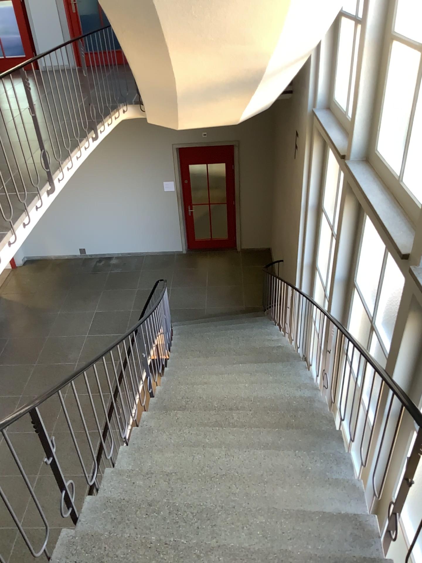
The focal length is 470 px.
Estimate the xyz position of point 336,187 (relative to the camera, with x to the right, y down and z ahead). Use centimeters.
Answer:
(125, -87, 459)

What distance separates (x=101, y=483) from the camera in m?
2.88

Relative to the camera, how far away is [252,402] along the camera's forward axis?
164 inches

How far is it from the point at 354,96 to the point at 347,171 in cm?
61

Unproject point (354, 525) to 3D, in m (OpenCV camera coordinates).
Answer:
(0.75, 1.31, 2.43)

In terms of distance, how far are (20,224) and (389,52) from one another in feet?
9.81

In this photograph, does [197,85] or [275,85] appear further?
[275,85]

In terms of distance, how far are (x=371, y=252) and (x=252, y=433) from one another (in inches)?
68.6

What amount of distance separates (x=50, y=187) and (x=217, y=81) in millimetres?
1688

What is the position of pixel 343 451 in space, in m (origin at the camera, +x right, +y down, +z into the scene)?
(0.94, 1.24, 3.29)

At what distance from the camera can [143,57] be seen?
3.50 meters

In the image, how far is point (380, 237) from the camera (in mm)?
3115

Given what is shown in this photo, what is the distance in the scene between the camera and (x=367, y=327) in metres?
4.11

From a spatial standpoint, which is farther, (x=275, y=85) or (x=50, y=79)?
(x=275, y=85)

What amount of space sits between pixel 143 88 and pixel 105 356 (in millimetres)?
2586

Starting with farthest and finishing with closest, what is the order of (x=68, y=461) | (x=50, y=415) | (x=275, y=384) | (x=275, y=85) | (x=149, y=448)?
(x=275, y=384)
(x=275, y=85)
(x=149, y=448)
(x=68, y=461)
(x=50, y=415)

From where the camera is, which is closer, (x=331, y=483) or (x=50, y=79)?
(x=331, y=483)

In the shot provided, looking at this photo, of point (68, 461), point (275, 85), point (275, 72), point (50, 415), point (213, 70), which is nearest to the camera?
point (50, 415)

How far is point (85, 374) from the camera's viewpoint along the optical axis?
2.74 metres

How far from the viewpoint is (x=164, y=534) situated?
2.32 metres

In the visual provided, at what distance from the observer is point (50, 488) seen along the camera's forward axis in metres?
2.19

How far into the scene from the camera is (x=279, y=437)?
3.49 meters

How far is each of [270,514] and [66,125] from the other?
3.54m
